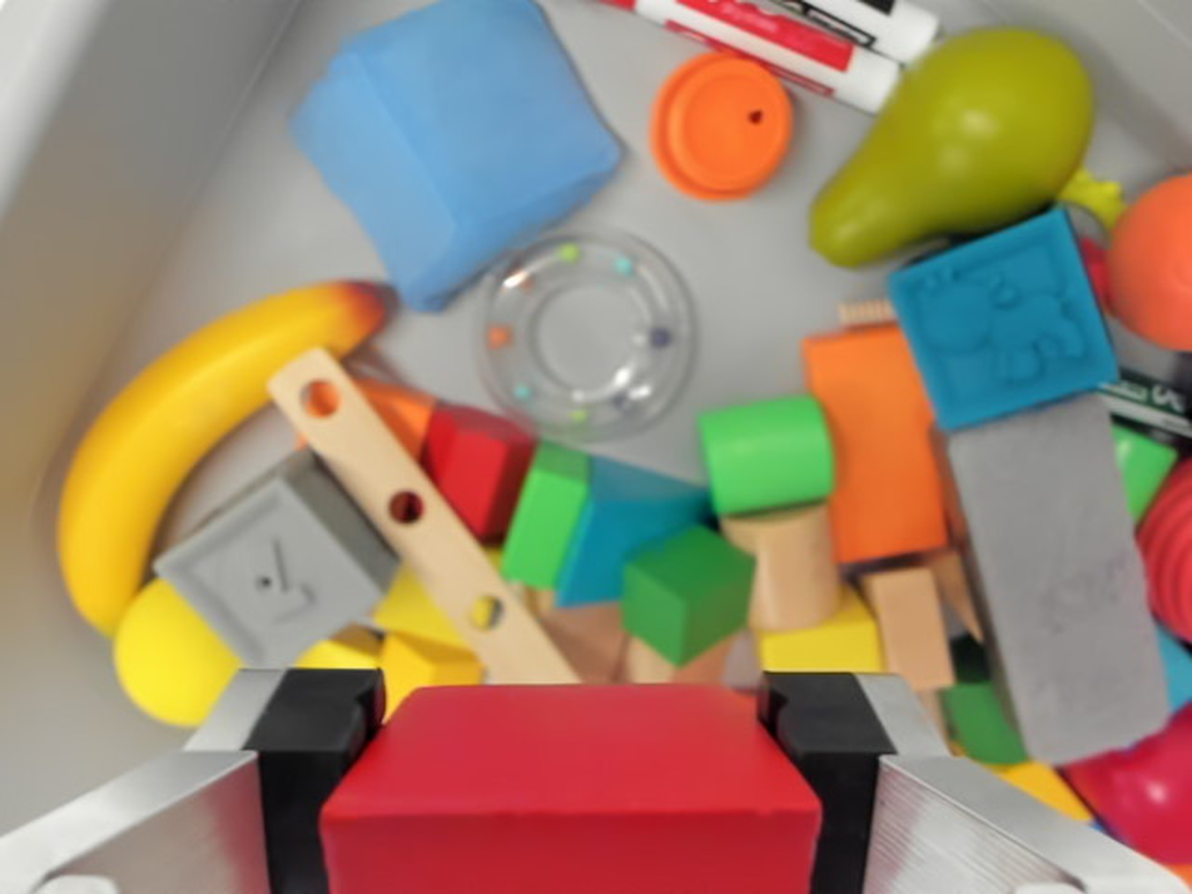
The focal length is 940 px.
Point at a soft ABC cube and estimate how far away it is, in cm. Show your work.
Location: (999, 315)
Opposite edges: (974, 243), (1035, 405)
Size in the image = √((1035 - 974)² + (405 - 243)²) = 173 px
True size ≈ 5.4 cm
Depth = focal length · true size / size in the image = 940 · 5.4 / 173 = 29.3 cm
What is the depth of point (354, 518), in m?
0.34
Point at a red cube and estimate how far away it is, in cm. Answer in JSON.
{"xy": [494, 790], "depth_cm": 9.1}
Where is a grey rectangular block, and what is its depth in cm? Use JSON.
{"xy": [1045, 529], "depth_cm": 31.5}
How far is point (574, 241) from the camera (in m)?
0.36
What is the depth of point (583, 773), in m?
0.10
